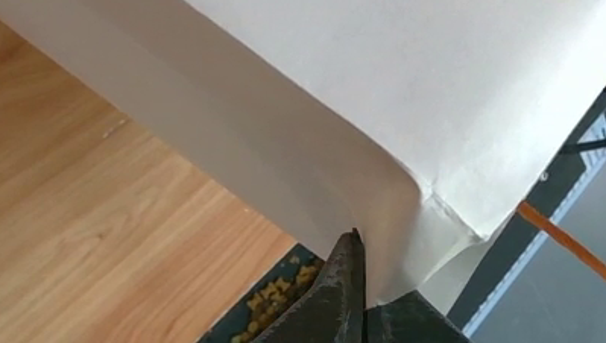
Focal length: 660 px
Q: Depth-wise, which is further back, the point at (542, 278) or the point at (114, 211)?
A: The point at (542, 278)
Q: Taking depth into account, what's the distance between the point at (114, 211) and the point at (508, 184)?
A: Approx. 25.2 centimetres
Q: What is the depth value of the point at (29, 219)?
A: Approx. 31.0 centimetres
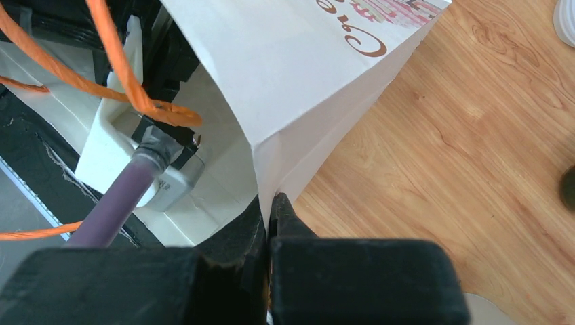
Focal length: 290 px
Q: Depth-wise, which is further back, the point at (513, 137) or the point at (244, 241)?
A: The point at (513, 137)
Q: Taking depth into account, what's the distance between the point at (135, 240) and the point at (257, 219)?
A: Approx. 31.2 centimetres
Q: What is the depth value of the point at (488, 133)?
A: Approx. 32.0 centimetres
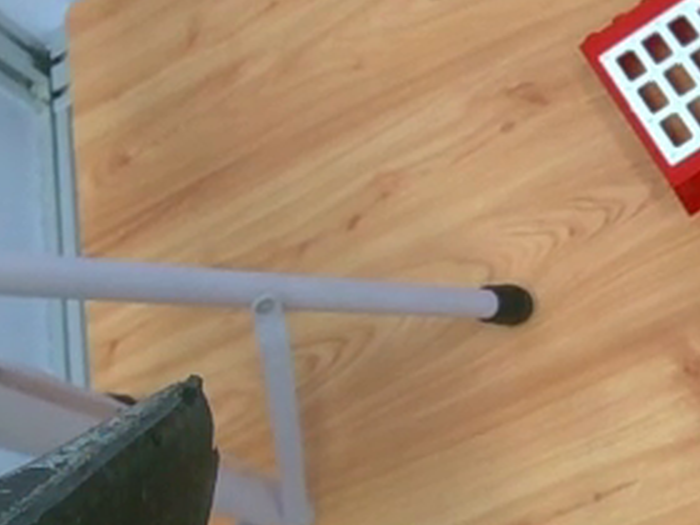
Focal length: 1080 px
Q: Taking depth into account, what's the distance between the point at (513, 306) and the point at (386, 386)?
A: Approx. 7.9 centimetres
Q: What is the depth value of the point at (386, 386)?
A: Approx. 53.3 centimetres
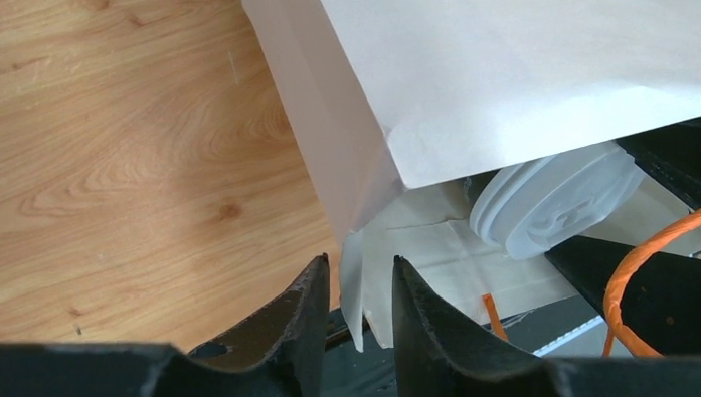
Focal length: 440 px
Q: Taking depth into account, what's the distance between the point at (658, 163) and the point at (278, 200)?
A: Approx. 25.9 centimetres
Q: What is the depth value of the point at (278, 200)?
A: Approx. 34.4 centimetres
